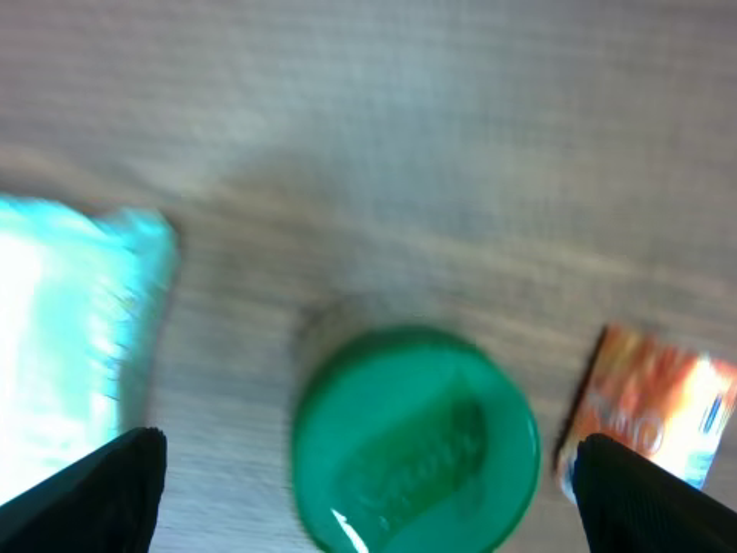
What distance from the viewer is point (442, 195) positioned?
203 millimetres

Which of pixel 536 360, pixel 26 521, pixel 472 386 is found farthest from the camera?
pixel 536 360

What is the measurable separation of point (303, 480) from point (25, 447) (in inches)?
4.64

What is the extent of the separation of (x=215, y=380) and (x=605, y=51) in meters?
0.210

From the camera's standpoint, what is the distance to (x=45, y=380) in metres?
0.171

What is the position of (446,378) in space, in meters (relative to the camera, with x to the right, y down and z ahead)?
(0.020, 0.026, 0.125)

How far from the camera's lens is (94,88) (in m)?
0.182

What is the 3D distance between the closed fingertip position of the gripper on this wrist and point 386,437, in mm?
31

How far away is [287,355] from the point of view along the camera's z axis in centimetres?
20.4

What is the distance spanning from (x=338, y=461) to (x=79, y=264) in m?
0.110

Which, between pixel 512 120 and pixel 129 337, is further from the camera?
pixel 512 120

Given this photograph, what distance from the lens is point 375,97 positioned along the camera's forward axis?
195 millimetres

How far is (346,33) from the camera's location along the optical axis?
0.190m

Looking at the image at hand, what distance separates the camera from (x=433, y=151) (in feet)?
0.658

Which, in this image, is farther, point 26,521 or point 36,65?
point 36,65

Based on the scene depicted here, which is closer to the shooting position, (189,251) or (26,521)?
(26,521)

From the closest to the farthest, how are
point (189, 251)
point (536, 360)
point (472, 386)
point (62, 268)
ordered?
point (472, 386) < point (62, 268) < point (189, 251) < point (536, 360)

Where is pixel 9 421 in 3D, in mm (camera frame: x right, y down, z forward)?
(-125, 51, 173)

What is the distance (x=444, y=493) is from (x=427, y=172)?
123mm

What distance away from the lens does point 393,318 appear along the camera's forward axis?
208mm

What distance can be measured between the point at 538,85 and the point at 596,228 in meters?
0.065

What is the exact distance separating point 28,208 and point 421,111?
14.9cm

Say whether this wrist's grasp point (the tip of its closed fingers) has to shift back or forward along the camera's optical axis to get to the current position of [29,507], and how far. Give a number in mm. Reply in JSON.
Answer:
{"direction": "back", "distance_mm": 31}

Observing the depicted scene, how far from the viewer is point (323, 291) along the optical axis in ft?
0.664

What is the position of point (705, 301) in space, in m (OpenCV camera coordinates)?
(0.155, 0.012, 0.225)

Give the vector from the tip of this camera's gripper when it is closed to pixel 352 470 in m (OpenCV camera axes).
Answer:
(-0.005, 0.014, 0.029)

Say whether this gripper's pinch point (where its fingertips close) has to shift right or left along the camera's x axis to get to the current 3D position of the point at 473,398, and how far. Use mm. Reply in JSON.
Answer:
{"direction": "right", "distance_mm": 26}
